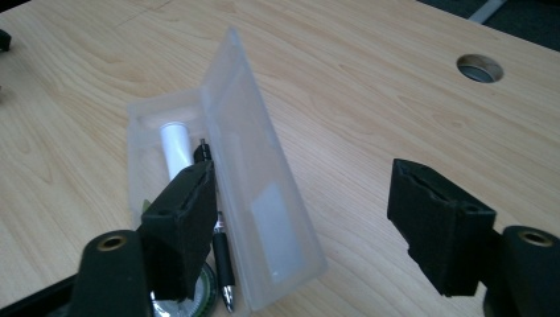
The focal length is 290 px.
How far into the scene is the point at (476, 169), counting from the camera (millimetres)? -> 252 mm
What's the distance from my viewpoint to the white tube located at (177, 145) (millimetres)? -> 256 mm
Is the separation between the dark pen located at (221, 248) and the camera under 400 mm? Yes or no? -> Yes
